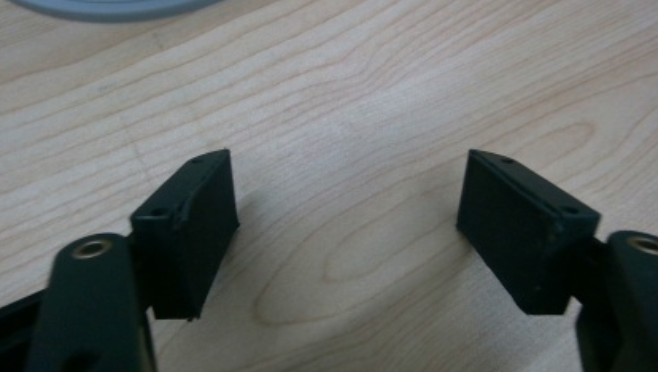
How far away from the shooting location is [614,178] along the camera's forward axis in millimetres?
113

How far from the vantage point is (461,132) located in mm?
118

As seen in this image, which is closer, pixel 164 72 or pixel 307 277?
pixel 307 277

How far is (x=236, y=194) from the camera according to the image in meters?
0.110

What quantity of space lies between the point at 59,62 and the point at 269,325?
12.2 centimetres

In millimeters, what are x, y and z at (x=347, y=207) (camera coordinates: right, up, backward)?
(6, -7, -109)

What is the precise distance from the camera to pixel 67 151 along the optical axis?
0.114 metres

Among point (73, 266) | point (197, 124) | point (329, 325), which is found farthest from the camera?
point (197, 124)

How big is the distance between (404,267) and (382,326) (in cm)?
1.8

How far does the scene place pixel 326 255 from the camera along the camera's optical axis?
103mm

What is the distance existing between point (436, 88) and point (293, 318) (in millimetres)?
91

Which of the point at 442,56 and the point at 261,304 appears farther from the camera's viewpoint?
the point at 442,56

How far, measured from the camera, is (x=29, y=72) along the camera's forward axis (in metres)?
0.125

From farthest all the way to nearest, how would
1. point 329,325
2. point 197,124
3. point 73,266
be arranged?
1. point 197,124
2. point 329,325
3. point 73,266

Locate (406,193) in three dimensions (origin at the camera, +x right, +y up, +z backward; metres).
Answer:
(0.025, -0.002, -0.110)

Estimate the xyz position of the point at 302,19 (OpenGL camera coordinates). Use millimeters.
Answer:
(-10, 65, -134)

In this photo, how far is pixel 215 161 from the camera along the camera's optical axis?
0.088 m

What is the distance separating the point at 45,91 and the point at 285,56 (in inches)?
3.39

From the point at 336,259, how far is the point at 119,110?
0.091 metres

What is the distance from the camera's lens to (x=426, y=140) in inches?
4.61

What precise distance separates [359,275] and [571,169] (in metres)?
0.079

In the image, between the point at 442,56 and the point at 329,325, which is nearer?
the point at 329,325

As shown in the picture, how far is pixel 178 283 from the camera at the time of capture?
0.070 meters
